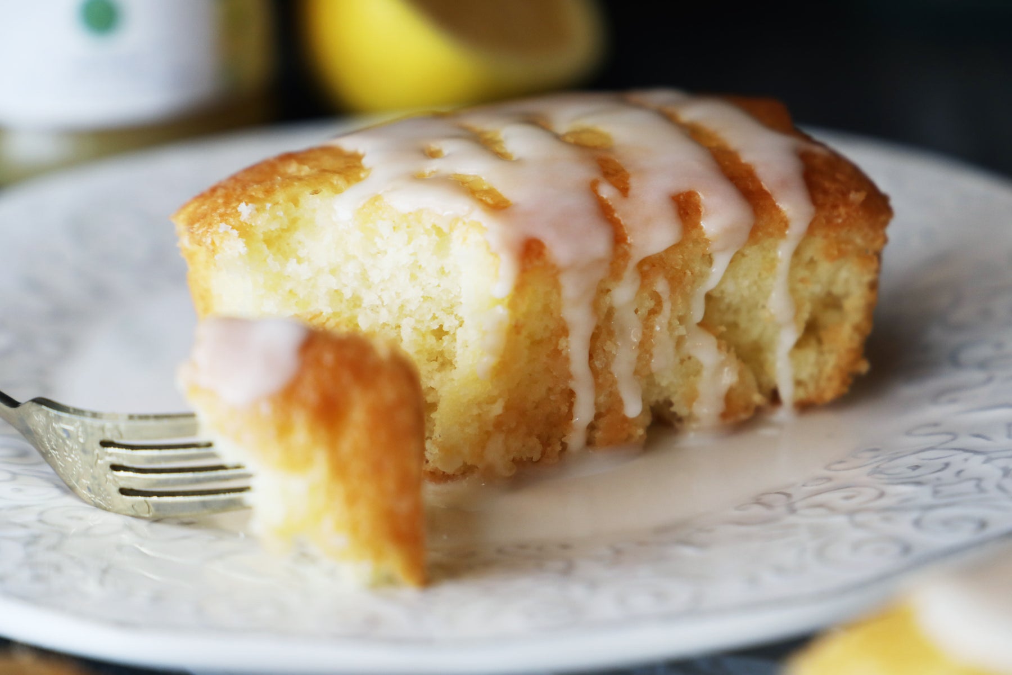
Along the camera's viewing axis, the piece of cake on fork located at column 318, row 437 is 0.17 m out.
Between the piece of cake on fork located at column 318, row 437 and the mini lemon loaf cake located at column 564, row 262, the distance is 0.04 m.
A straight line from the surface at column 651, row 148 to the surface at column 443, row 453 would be 0.05 m long.
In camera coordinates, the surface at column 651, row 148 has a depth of 0.21 m.
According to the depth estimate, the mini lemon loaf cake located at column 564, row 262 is 0.19 m from the camera.
